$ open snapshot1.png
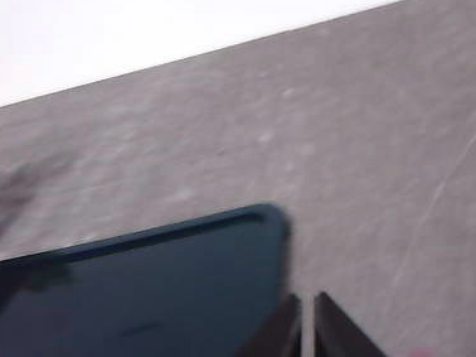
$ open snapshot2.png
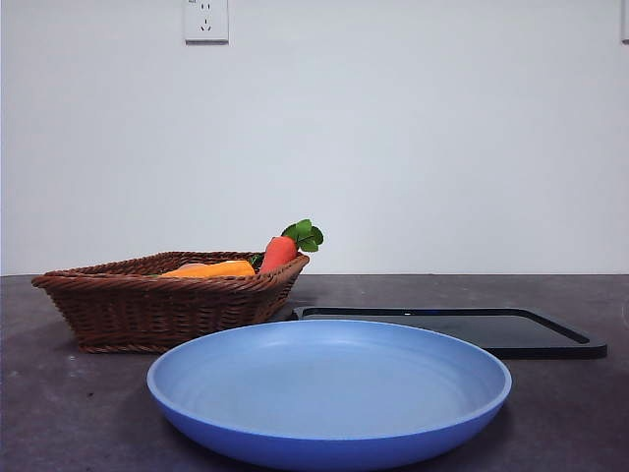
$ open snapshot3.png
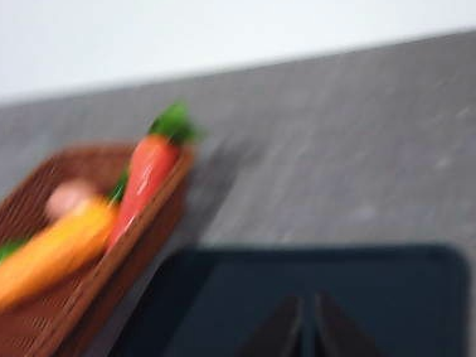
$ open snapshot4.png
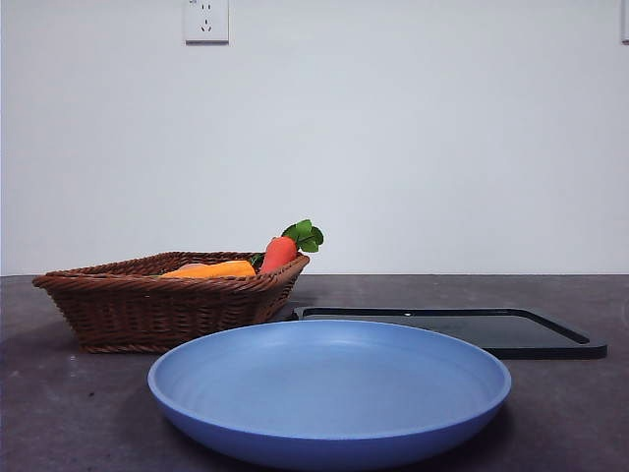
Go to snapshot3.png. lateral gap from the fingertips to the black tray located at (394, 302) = Right by 6 centimeters
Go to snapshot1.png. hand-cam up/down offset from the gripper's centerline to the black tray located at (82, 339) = Down by 13 centimeters
